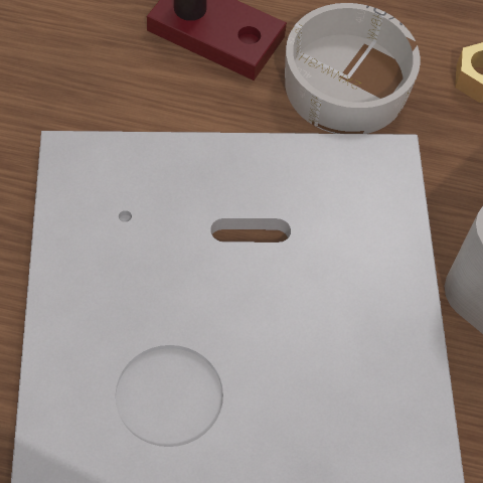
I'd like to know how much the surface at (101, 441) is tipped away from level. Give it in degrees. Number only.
0
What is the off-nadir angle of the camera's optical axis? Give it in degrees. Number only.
30
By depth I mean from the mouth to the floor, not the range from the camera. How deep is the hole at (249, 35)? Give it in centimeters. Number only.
0.6
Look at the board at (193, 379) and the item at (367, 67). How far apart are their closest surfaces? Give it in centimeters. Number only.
0.5
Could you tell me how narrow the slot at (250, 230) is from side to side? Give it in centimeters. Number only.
1.2
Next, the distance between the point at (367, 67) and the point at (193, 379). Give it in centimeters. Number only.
18.9
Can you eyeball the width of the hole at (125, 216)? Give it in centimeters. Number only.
0.6
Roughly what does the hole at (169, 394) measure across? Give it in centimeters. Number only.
4.4
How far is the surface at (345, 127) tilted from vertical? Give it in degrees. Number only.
5
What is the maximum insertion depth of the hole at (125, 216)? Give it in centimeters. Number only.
0.4
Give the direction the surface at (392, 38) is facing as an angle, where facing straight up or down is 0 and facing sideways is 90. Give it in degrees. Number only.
86
